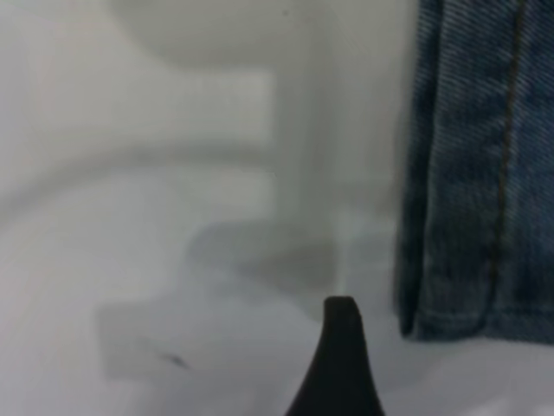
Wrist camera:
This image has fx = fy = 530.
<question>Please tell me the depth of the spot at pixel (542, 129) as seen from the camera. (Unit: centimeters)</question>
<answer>~11.9 centimeters</answer>
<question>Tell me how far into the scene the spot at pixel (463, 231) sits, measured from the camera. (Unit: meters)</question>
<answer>~0.125 meters</answer>
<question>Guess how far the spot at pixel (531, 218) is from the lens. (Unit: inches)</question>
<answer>~4.9 inches</answer>
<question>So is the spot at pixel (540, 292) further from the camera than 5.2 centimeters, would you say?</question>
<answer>yes</answer>
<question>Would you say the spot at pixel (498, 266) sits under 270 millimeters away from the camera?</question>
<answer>yes</answer>
